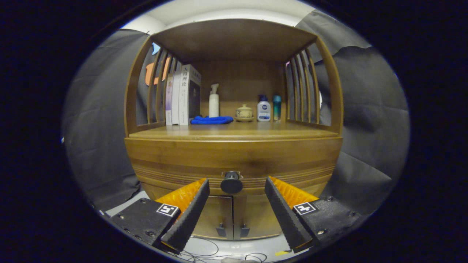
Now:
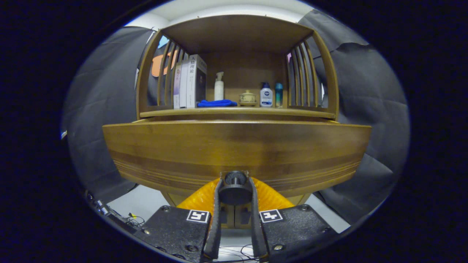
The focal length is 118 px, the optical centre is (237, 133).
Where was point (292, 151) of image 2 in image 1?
[269, 161]
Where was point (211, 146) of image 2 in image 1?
[216, 158]
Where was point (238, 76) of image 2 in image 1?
[234, 88]
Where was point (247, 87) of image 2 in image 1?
[243, 99]
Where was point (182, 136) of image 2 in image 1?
[197, 151]
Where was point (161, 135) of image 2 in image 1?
[180, 151]
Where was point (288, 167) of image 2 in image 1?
[268, 172]
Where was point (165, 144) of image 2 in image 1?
[183, 157]
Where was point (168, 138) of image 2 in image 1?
[185, 153]
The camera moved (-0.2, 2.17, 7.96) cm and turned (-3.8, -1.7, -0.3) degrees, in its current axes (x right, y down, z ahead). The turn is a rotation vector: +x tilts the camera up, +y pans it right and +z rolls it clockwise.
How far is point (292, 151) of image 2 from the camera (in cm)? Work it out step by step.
In image 1: (269, 161)
Lens distortion: too large to triangulate
Depth ≈ 13.8 cm
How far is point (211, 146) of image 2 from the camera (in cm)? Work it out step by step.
In image 1: (216, 158)
Lens distortion: too large to triangulate
Depth ≈ 13.8 cm
